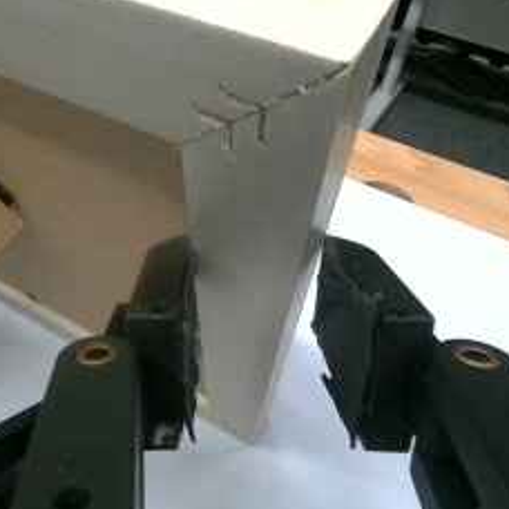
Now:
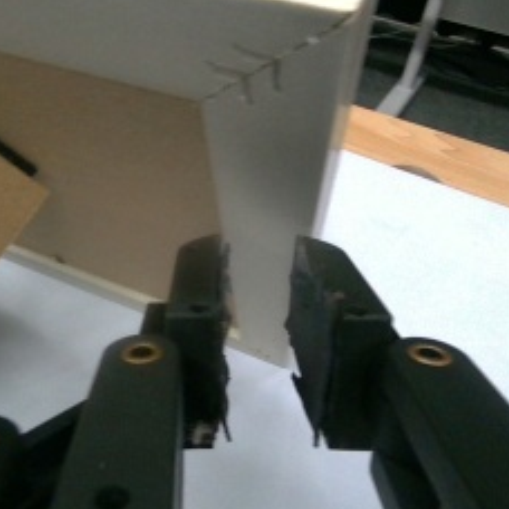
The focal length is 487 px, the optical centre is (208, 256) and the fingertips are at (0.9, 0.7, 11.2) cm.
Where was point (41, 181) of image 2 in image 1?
[17, 212]
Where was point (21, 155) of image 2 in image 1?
out of view
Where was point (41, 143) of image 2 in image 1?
[20, 172]
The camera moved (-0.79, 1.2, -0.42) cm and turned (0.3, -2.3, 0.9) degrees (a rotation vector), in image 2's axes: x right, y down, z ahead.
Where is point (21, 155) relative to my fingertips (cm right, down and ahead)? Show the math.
Same point in image 1: out of view, so can't triangulate
Estimated depth ≈ 16.2 cm
Right of the camera = (x - centre x) · depth / focal length = (21 - 208) · 16.2 / 487 = -6.2 cm
Down from the camera = (y - centre y) · depth / focal length = (155 - 256) · 16.2 / 487 = -3.4 cm
Offset = (right, down, depth) - fingertips = (-6.2, -3.4, 16.2) - (0.9, 0.7, 11.2) = (-7.1, -4.1, 5.0) cm
Would the fingertips close on that exact spot? no
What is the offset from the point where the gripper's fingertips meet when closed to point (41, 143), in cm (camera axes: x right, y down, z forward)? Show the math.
Same point in image 1: (20, 172)
Lens distortion: small
With the camera's turn undone = (20, 172) rotated by (-0.3, 2.3, -0.9) degrees = (41, 179)
Shift in y = 179 - 143 = 36 px
Pixels from centre = 179 - 256 = -77 px
Depth = (focal length · move down - pixels from centre · move ahead) / shift = (487 · 1.2 - (-77) · (-0.42)) / 36 = (584.4 - 32.34) / 36 = 552.06 / 36 = 15.3 cm
Right of the camera = (x - centre x) · depth / focal length = (41 - 208) · 15.3 / 487 = -5.2 cm
Down from the camera = (y - centre y) · depth / focal length = (143 - 256) · 15.3 / 487 = -3.6 cm
Offset = (right, down, depth) - fingertips = (-5.2, -3.6, 15.3) - (0.9, 0.7, 11.2) = (-6.1, -4.3, 4.1) cm
Would the fingertips close on that exact spot? no
